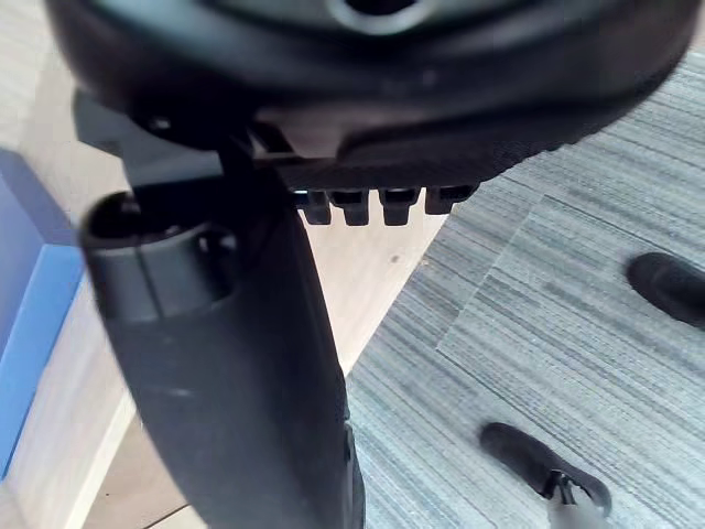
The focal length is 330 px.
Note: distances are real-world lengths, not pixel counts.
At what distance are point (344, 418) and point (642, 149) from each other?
0.635 meters

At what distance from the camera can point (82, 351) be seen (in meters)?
0.277

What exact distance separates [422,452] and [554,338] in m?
0.308

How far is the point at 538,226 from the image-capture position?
0.553 m

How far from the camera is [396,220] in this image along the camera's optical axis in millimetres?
135

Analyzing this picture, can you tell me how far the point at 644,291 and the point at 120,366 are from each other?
619mm

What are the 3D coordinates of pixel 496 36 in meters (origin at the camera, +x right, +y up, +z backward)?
(0.016, 0.028, -0.040)

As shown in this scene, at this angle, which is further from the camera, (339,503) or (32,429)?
(32,429)

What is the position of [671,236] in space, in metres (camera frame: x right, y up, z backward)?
(0.452, 0.046, -0.478)

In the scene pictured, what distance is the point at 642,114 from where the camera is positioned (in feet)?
1.649

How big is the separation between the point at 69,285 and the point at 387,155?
344 millimetres

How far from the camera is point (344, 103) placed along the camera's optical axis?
1.81 inches

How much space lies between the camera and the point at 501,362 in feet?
1.845

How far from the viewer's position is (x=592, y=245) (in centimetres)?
51.9

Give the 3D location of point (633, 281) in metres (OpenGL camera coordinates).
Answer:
(0.404, -0.020, -0.489)

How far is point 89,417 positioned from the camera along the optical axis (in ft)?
0.872

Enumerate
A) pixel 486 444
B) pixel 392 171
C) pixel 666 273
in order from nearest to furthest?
1. pixel 392 171
2. pixel 666 273
3. pixel 486 444

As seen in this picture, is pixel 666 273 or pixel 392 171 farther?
pixel 666 273

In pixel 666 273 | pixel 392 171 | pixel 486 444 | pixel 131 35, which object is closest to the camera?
pixel 131 35

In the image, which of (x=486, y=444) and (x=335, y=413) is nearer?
(x=335, y=413)

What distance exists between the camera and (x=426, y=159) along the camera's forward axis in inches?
2.46

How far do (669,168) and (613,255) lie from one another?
0.483 ft

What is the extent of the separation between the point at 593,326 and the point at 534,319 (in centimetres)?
8.0
